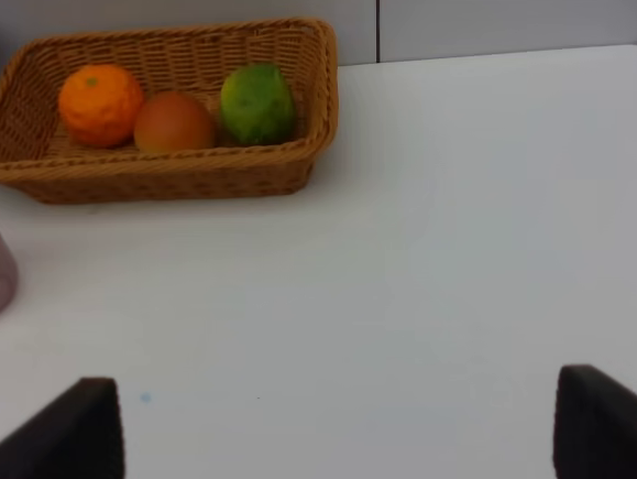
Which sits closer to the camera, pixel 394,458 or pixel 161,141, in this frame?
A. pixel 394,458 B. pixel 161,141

A. pixel 394,458

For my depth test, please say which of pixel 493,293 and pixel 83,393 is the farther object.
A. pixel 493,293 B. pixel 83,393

A. pixel 493,293

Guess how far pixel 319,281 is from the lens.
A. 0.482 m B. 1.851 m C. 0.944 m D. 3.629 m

A. 0.482 m

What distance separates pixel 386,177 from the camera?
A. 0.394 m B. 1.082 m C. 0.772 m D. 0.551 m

D. 0.551 m

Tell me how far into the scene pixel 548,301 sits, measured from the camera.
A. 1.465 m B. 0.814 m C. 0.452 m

C. 0.452 m

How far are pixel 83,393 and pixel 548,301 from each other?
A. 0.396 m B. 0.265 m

A. 0.396 m

